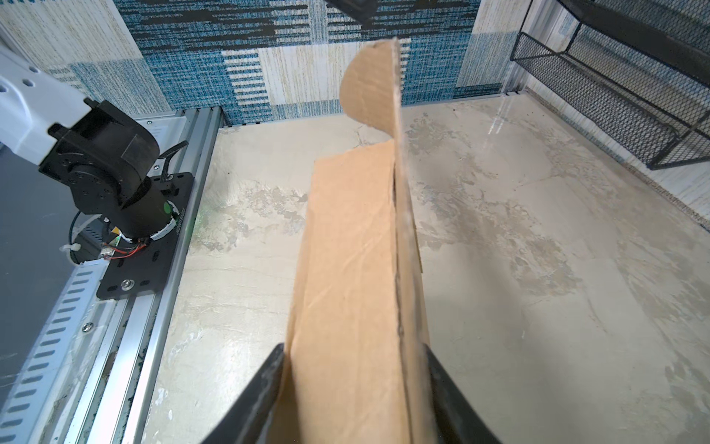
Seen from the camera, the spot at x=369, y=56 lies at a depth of 10.6 cm.
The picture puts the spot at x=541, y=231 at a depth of 34.6 cm.
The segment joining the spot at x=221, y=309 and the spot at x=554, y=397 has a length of 34.7 cm.
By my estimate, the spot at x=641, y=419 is 22.2 cm from the camera.
